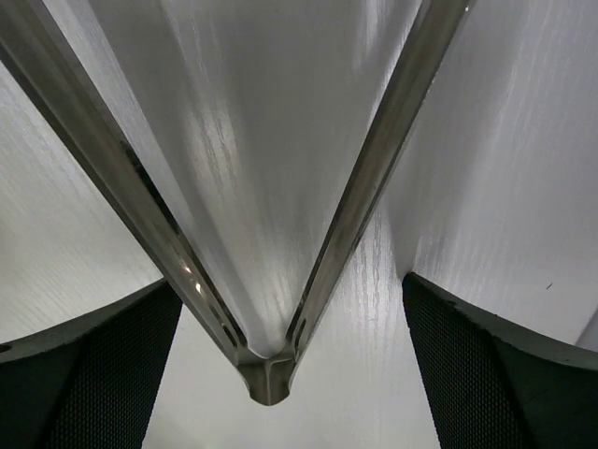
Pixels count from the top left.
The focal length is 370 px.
**Question:** Tell me how far into the scene the spot at <443, 208> sits, measured from the camera. In millimeters, please. Answer in JSON.
**Answer:** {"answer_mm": 124}

**Question:** which is nearer, the spot at <128, 368> or the spot at <504, 269>
Answer in JSON.
**Answer:** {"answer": "spot at <128, 368>"}

**Question:** For the spot at <206, 296> and the spot at <177, 108>, whose distance to the camera is larger? Answer in JSON.
**Answer:** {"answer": "spot at <206, 296>"}

